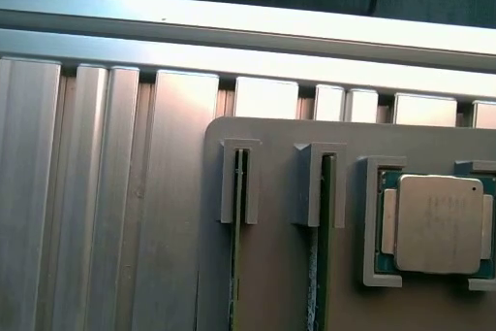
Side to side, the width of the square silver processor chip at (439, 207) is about 38 mm.
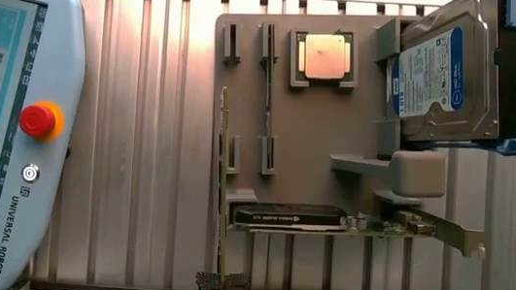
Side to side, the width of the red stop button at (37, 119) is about 30 mm.
